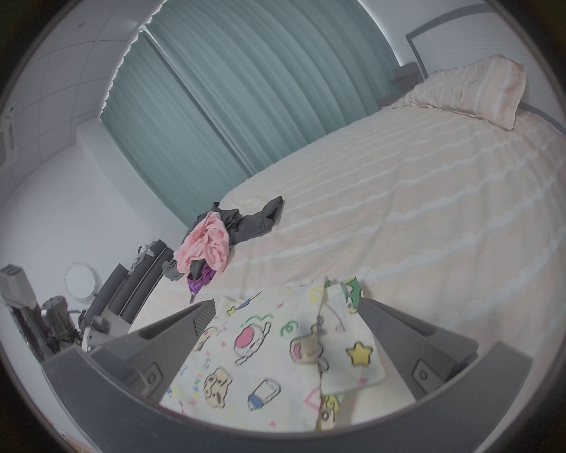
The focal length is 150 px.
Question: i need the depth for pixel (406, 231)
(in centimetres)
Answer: Its depth is about 17.0 cm.

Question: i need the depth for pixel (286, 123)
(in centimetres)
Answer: Its depth is about 120.9 cm.

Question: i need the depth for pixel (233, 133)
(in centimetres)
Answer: Its depth is about 131.3 cm.

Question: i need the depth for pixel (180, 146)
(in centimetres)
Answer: Its depth is about 144.3 cm.

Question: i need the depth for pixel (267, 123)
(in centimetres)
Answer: Its depth is about 122.8 cm.

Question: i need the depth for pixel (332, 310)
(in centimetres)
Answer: Its depth is about 12.5 cm.

